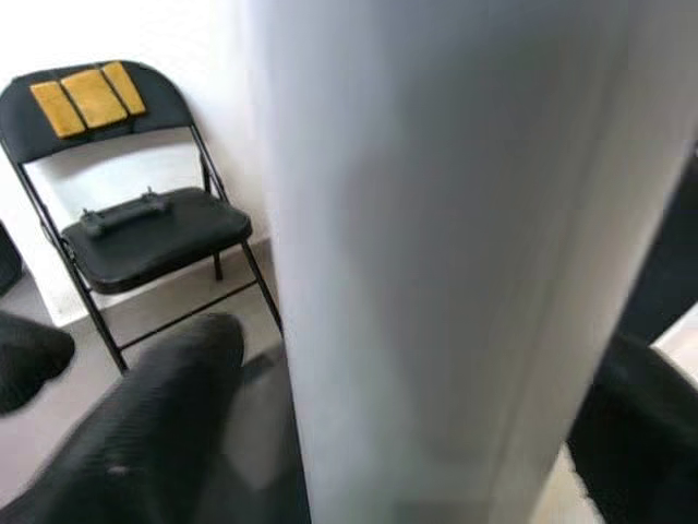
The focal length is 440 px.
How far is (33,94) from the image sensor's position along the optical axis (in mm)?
862

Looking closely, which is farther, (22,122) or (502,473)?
(22,122)

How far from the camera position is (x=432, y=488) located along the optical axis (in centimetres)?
6.7

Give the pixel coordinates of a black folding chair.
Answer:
(142, 218)

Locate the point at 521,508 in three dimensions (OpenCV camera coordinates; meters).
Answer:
(0.028, 0.043, 0.074)

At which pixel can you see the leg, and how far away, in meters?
(436, 273), 0.047 meters

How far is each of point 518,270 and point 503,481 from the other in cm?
3.9

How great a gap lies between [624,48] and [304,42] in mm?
27

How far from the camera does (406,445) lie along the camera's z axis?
0.062 m

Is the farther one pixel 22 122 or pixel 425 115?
pixel 22 122

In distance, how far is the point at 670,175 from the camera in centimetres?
4.5

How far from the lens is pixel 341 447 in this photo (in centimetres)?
6.7

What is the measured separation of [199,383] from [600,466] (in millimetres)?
67

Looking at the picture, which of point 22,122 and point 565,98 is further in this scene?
point 22,122

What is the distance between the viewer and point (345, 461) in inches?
2.73

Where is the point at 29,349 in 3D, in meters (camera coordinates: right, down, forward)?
(-0.110, 0.032, 0.149)

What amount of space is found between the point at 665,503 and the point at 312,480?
55 millimetres

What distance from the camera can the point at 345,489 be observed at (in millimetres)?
74

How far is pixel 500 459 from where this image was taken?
0.064m
